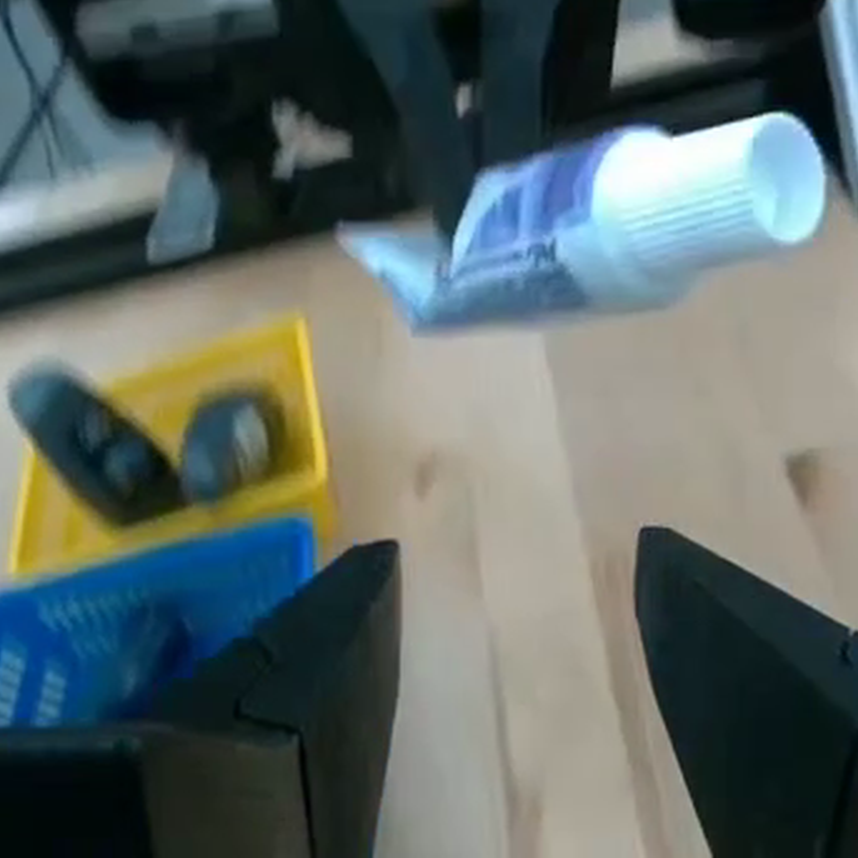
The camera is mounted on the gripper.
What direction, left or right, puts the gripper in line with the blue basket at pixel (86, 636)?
Left
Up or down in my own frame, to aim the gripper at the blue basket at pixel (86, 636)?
Down
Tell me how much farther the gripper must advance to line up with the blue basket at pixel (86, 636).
21.5 centimeters
